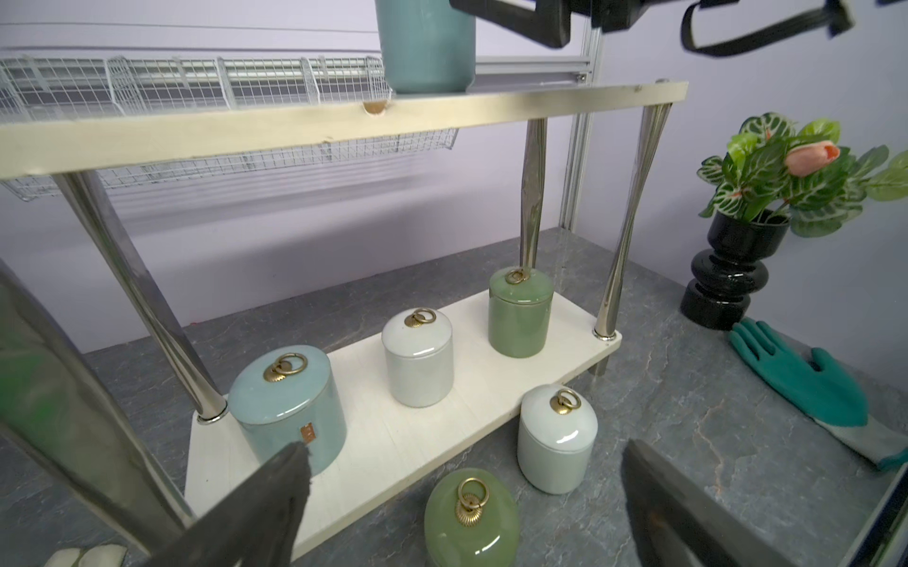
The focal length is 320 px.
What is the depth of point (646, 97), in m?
0.28
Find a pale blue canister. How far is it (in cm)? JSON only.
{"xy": [285, 400], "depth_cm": 25.6}
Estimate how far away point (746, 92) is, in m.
0.55
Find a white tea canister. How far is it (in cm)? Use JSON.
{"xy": [559, 426], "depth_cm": 30.5}
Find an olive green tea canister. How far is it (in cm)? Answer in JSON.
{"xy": [471, 509], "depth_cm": 24.3}
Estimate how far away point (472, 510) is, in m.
0.24
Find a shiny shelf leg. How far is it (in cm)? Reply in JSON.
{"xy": [80, 185], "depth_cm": 22.5}
